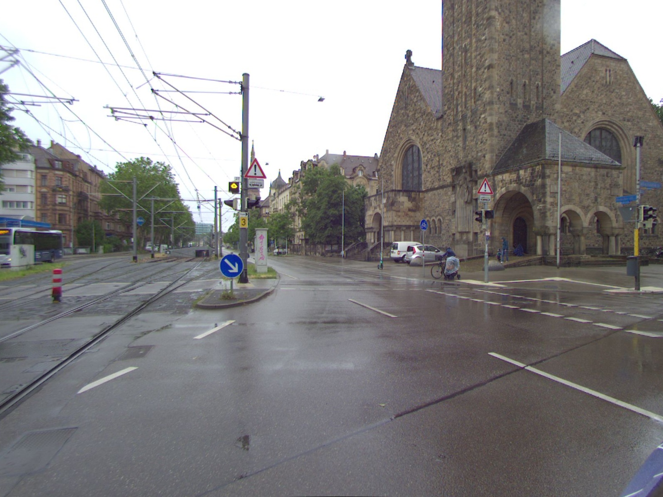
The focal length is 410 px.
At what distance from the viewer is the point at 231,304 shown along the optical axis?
32.3ft

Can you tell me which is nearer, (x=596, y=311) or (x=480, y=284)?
(x=596, y=311)

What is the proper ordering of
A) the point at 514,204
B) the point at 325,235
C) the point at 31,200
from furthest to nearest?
the point at 31,200
the point at 325,235
the point at 514,204

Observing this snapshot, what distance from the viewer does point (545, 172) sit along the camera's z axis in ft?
87.0

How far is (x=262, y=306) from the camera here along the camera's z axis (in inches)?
391

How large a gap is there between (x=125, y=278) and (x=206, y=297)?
384 inches

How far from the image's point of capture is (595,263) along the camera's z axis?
2588 cm

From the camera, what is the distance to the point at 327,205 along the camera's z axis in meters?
53.8

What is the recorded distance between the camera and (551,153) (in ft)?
88.1

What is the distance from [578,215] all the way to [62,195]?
86.2 metres

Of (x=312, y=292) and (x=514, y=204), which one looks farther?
(x=514, y=204)

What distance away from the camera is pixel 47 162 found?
261 ft

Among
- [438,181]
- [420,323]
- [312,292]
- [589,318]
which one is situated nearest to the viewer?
[589,318]

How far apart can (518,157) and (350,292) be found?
22.4m

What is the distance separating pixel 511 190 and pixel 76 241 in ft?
259

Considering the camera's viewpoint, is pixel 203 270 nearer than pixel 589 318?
No

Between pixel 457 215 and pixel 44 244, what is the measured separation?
1511 inches

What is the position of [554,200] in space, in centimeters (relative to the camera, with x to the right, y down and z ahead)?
(1460, -306, 2660)

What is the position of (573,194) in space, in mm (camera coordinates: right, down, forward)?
(16174, -3494, 27095)

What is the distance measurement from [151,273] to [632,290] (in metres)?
21.2

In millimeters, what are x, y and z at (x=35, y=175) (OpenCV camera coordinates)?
(-55135, -13048, 77814)

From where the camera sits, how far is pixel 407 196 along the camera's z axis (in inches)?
1609

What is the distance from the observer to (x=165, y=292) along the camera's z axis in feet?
41.5
